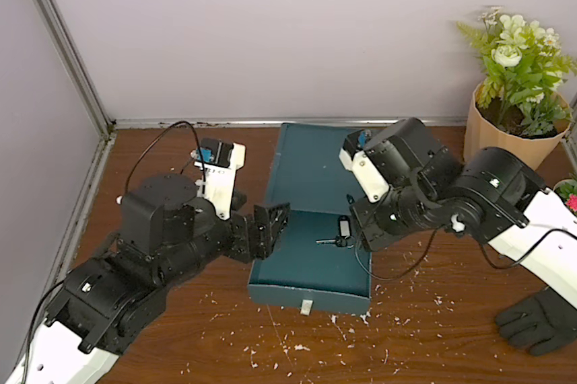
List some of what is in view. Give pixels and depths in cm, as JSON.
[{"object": "green plant white flowers", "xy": [525, 63], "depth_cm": 91.5}]
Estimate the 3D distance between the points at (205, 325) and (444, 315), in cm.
45.0
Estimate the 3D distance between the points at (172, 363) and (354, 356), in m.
0.33
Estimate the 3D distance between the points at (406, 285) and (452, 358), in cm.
15.3
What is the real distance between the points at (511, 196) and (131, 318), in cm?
36.3
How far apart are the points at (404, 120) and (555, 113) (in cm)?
63.0
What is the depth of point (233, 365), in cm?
86.5
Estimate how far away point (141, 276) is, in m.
0.48
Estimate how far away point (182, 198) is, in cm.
47.4
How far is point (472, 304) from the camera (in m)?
0.93
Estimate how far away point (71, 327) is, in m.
0.44
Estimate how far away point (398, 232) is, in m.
0.61
